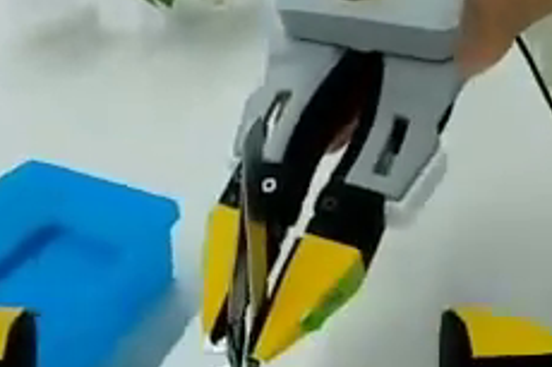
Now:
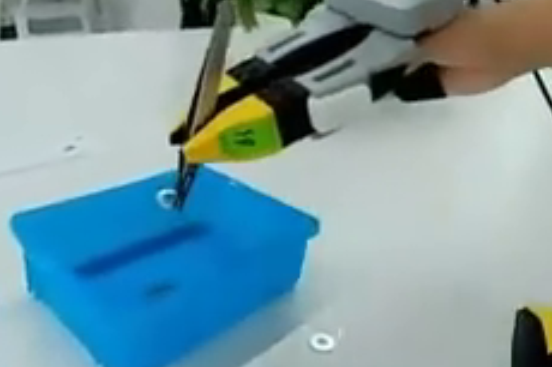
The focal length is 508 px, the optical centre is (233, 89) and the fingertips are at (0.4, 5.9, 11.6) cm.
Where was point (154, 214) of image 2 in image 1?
out of view
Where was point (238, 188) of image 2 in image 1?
[80, 179]
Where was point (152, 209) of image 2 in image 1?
out of view
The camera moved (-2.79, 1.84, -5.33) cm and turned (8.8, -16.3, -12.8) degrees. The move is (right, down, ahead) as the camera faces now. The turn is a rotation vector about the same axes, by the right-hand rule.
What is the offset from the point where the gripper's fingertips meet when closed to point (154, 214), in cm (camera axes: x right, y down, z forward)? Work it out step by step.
Same point in image 1: out of view, so can't triangulate
Depth ≈ 36.7 cm
Right of the camera ≈ -5.9 cm
Down from the camera ≈ 9.3 cm
Offset = (right, down, depth) − fingertips = (-5.9, 9.3, 36.7) − (0.4, 5.9, 11.6) = (-6.3, 3.4, 25.1) cm
Is that point where the fingertips would close? no
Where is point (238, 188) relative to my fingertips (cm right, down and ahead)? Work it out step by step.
Same point in image 1: (80, 179)
Lens distortion: small
Corrected for the turn = (80, 179) rotated by (-8.8, 16.3, 12.8) degrees = (201, 235)
Parallax in y = 235 − 188 = 47 px
Pixels from centre = 235 − 89 = 146 px
Depth = (focal length × move down − pixels from centre × move ahead) / parallax = (508 × 1.84 − 146 × (-5.33)) / 47 = (934.72 − (-778.18)) / 47 = 1712.9 / 47 = 36.4 cm
Right of the camera = (x − centre x) × depth / focal length = (238 − 233) × 36.4 / 508 = 0.4 cm
Down from the camera = (y − centre y) × depth / focal length = (188 − 89) × 36.4 / 508 = 7.1 cm
Offset = (right, down, depth) − fingertips = (0.4, 7.1, 36.4) − (0.4, 5.9, 11.6) = (0.0, 1.2, 24.8) cm
Is that point where the fingertips would close? no
